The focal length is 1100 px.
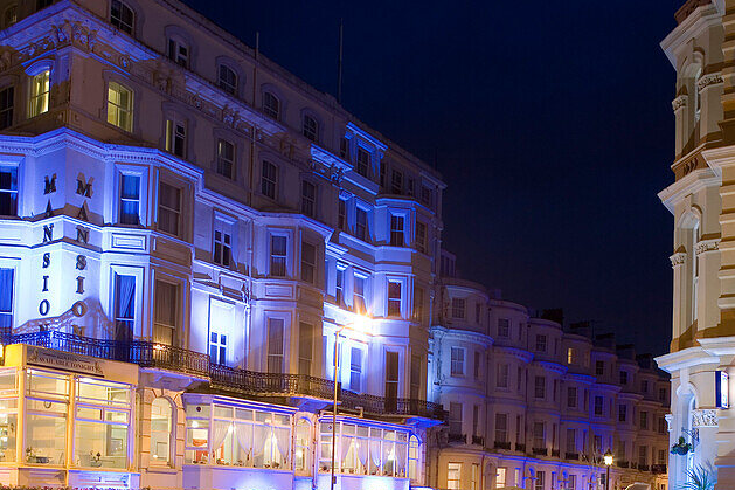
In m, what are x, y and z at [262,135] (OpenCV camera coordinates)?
(-4.87, -5.09, 50.78)

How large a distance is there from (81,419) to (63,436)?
3.05ft

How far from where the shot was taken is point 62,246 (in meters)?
39.4

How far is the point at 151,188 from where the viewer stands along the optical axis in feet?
138

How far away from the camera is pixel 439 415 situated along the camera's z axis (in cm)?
6003

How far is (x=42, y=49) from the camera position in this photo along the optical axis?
1634 inches

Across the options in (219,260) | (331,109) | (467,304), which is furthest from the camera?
(467,304)

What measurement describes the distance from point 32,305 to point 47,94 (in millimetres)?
8082

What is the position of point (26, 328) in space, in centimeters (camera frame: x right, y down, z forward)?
(-1222, 297, 3934)

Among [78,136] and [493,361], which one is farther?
[493,361]

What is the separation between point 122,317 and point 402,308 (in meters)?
20.4

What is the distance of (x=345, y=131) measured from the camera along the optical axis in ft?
189

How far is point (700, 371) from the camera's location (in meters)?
28.8

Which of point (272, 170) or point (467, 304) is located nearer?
point (272, 170)

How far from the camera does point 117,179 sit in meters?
41.9

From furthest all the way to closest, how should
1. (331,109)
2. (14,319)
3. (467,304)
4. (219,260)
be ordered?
1. (467,304)
2. (331,109)
3. (219,260)
4. (14,319)

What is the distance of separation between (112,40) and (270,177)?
39.1 ft

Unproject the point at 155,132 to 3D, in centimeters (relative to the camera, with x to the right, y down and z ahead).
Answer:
(-856, -454, 4430)

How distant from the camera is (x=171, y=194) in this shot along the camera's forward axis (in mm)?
43693

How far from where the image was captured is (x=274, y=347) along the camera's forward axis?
163 ft

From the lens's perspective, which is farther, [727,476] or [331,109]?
[331,109]

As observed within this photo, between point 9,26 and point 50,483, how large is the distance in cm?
1741

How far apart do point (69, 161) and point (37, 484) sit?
1148cm
